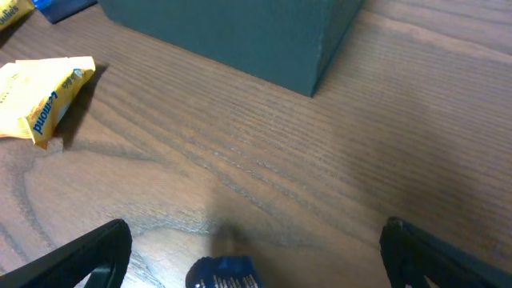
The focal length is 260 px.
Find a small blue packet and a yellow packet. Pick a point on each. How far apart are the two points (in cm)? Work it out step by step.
Small blue packet: pixel (226, 271), depth ~ 11.9 cm
Yellow packet: pixel (42, 83), depth ~ 17.5 cm
Gap across the image ~ 16.6 cm
Depth gap = 17.5 - 11.9 = 5.6 cm
Straight-line distance = sqrt(gap across the image**2 + depth gap**2) = sqrt(16.6**2 + 5.6**2) = 17.5 cm
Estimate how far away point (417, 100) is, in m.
0.180
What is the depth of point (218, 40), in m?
0.182
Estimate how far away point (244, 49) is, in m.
0.175
